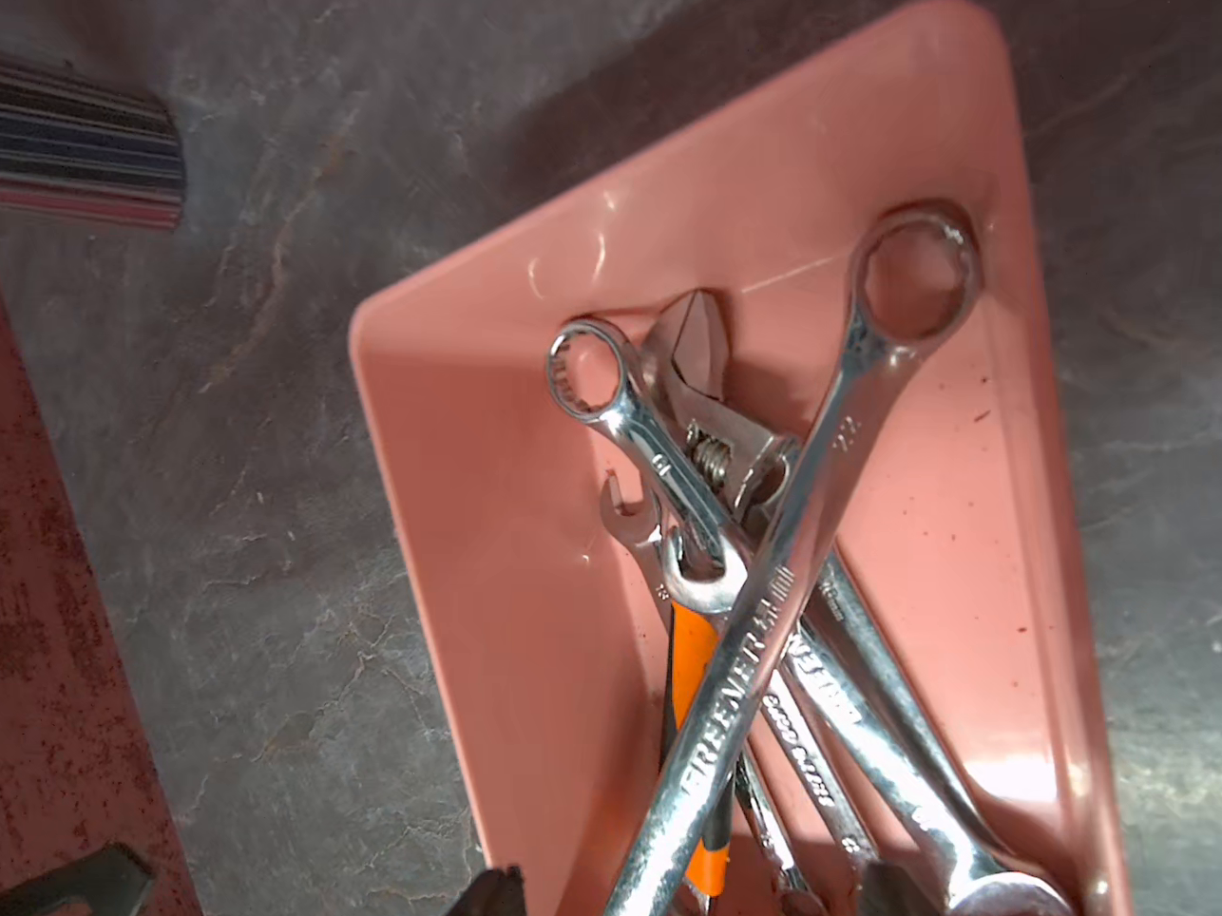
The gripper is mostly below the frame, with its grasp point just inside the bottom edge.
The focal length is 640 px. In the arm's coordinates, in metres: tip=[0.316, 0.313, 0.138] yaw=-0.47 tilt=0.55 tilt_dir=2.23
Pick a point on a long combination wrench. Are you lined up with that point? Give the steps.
Long combination wrench: at (768, 615)
Where the gripper would land: (878, 633)
Error right in the picture ≈ -0.023 m
Error up in the picture ≈ 0.012 m
Picture right, in the arm's axes = (cos(yaw), sin(yaw)) = (cos(-0.47), sin(-0.47)) = (0.892, -0.453)
Picture up, in the arm's axes = (-sin(yaw), cos(yaw)) = (0.453, 0.892)
Move = error right × picture right + error up × picture up = -0.023 × (0.892, -0.453) + 0.012 × (0.453, 0.892) = (-0.015, 0.021) m
Goal = tip + move = (0.316, 0.313) + (-0.015, 0.021) = (0.301, 0.334) m
Length of the move = √((-0.015)² + 0.021²) = 0.026 m
Lined up (within 0.02 m)? 0.026 ≥ 0.02, so no
